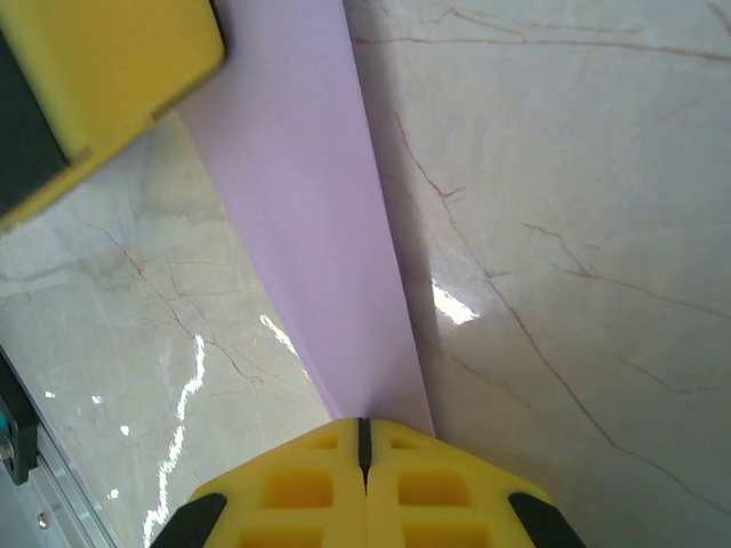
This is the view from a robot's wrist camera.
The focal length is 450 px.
Query: i need the depth for the spot at 454,343
Result: Estimated at 7.8 centimetres.
Query: Now determine: the spot at 242,494 or the spot at 67,250, which is farther from the camera?
Result: the spot at 67,250
Query: How big is the depth gap between the spot at 233,59 and the spot at 572,413?
Result: 2.5 centimetres, approximately.
